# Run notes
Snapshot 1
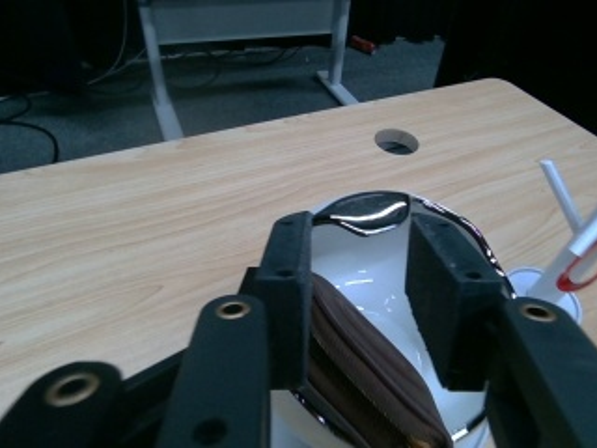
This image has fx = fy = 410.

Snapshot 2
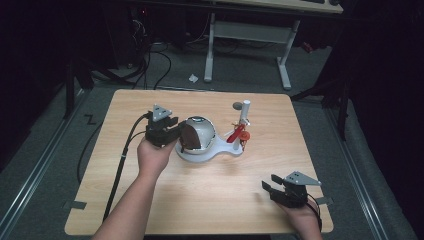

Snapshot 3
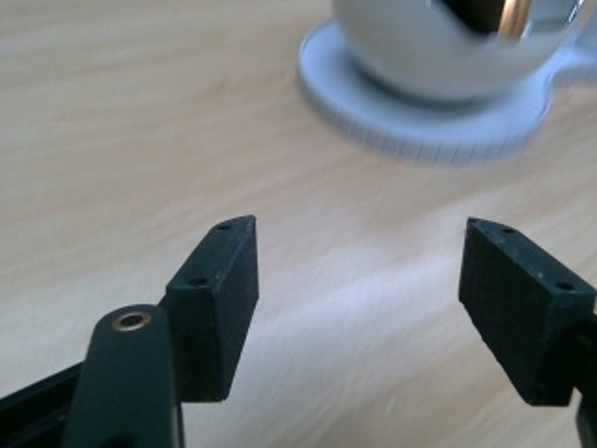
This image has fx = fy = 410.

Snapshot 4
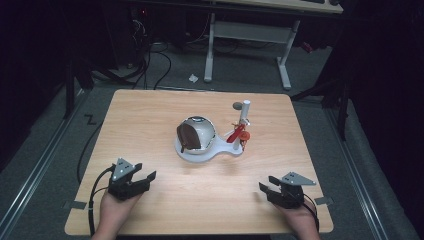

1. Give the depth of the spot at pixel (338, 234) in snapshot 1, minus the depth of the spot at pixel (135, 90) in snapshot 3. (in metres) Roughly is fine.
-0.06 metres
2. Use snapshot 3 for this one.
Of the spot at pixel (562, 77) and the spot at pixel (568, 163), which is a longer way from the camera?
The spot at pixel (562, 77)
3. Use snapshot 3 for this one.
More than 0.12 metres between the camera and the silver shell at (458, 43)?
Yes
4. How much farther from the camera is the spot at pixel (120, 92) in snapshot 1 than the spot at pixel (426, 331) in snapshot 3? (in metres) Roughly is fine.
1.61 metres
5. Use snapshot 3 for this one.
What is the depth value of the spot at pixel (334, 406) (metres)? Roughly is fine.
0.14 metres
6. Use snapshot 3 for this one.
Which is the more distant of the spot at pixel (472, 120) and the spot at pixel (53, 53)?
The spot at pixel (53, 53)
